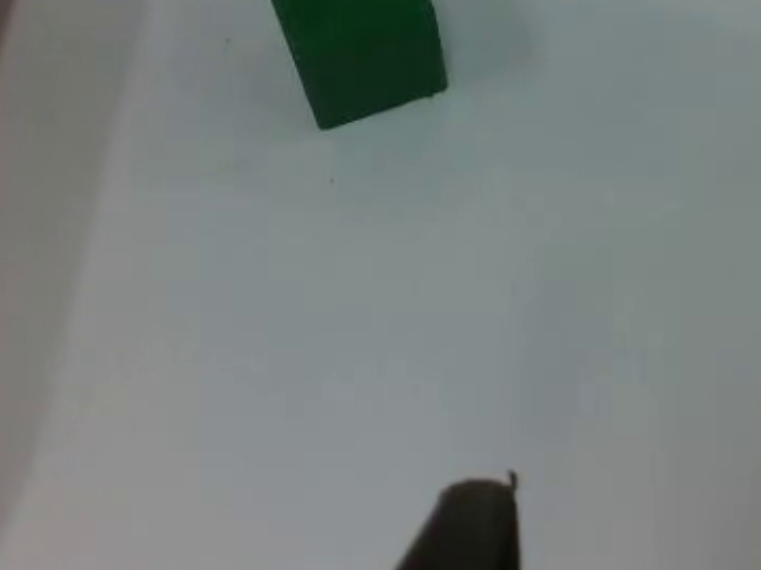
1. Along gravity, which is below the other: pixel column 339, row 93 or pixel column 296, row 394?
Pixel column 296, row 394.
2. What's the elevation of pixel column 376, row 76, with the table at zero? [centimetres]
2.4 centimetres.
